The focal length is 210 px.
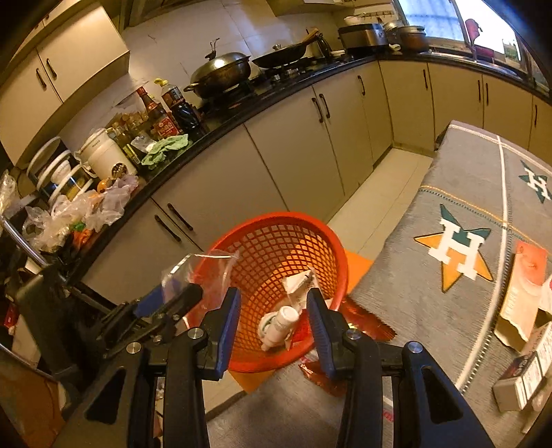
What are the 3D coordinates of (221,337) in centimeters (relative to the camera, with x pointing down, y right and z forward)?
(4.0, -2.1, 7.8)

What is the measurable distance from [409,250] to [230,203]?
65.1 cm

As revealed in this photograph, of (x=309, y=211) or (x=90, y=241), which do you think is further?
(x=309, y=211)

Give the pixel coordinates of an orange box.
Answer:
[524,289]

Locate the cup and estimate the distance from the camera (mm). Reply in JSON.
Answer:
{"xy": [193, 276], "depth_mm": 185}

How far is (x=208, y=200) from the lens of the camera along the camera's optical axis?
0.689 m

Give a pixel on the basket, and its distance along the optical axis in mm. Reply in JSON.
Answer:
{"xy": [276, 248], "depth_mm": 329}

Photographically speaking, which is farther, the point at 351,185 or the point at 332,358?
the point at 351,185

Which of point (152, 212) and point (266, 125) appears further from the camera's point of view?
point (266, 125)

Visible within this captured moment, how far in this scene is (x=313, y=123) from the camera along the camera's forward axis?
828mm

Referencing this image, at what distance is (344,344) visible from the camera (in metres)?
0.072

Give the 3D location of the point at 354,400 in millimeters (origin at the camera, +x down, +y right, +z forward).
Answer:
(47, 24, 44)

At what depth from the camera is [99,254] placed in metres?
0.500

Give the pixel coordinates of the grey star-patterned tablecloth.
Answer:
(449, 310)

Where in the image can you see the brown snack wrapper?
[359, 327]

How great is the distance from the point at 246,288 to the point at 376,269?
0.226 m

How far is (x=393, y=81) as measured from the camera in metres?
0.938

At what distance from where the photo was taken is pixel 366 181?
1.288m

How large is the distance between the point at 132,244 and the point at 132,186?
18.4 centimetres

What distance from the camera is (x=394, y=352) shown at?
64 mm

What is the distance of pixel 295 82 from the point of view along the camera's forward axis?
0.681m

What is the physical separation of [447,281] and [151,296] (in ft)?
0.950
